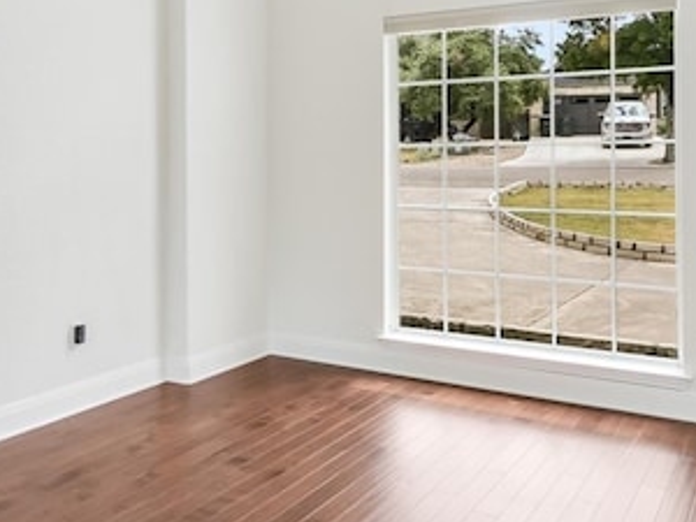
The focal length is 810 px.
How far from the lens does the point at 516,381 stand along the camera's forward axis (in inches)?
185

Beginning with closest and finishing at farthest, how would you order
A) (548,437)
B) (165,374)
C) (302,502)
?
(302,502)
(548,437)
(165,374)

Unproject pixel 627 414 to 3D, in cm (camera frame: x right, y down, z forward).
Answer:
(140, 75, 442)

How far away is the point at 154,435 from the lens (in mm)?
3895

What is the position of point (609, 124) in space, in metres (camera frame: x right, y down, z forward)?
(1.39, -0.75, 4.45)

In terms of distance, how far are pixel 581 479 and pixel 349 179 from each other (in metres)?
2.26

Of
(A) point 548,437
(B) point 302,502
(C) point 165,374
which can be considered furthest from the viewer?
(C) point 165,374

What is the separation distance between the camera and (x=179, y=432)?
3940 millimetres

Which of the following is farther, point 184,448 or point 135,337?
point 135,337

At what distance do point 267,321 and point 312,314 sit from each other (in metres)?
0.34

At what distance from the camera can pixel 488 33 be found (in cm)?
469

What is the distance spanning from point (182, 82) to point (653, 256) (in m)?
2.74

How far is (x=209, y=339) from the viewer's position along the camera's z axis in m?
4.95

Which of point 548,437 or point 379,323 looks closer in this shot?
point 548,437

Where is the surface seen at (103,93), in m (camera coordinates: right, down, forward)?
(-1.32, -0.90, 4.19)

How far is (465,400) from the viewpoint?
15.1ft

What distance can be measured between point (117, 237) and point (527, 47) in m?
2.54

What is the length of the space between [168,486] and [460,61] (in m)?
2.92

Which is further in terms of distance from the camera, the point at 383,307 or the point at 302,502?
the point at 383,307

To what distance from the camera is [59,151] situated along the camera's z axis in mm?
3955

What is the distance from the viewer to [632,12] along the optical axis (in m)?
4.29

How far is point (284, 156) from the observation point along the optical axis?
17.4ft

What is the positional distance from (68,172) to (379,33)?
2.07 metres
